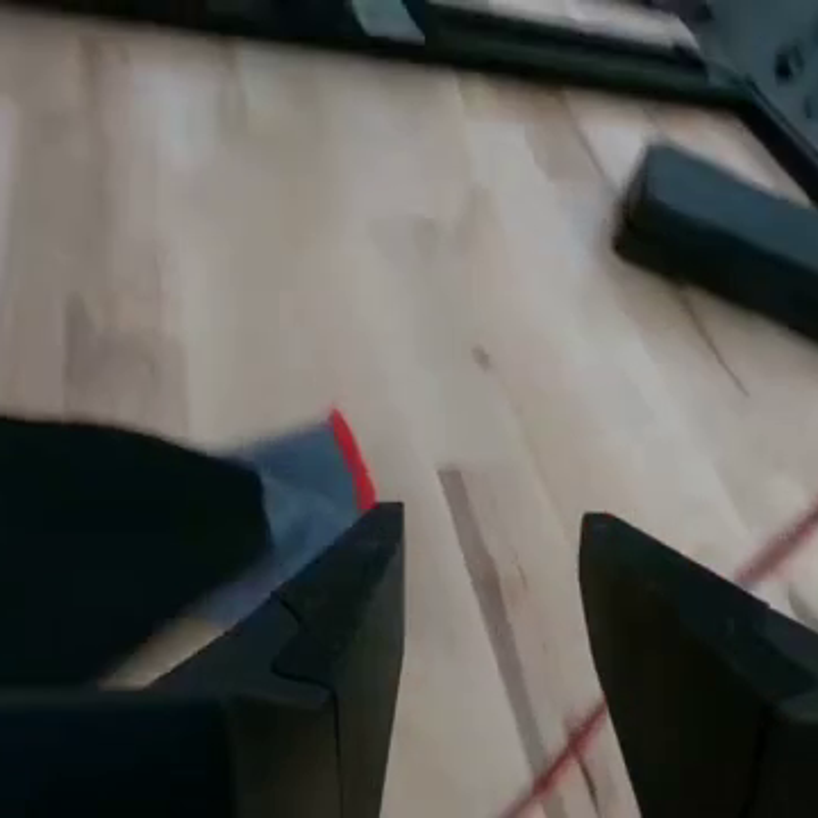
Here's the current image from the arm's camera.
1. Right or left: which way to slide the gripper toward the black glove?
left
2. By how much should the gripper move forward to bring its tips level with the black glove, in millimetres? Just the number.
92
